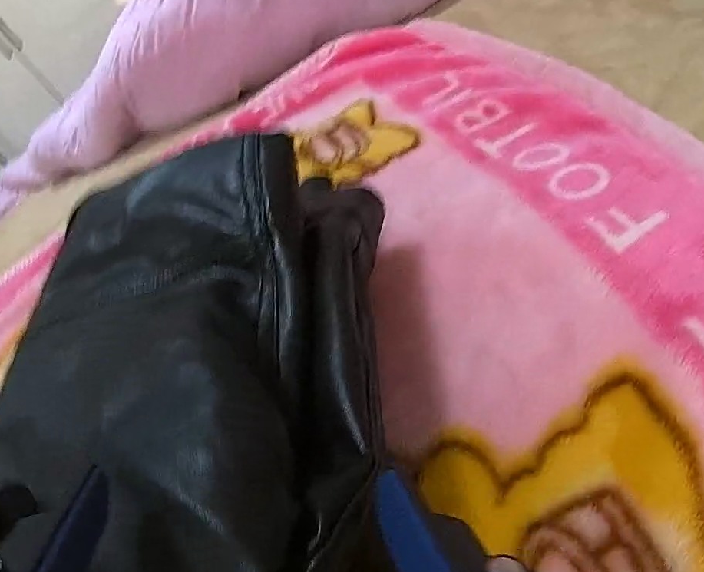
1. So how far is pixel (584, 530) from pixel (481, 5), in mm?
733
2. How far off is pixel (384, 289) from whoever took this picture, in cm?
26.5
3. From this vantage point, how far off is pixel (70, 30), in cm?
192.2
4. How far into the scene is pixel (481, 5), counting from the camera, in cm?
63.2
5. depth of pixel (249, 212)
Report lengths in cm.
20.5
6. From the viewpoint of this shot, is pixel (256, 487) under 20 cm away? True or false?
True
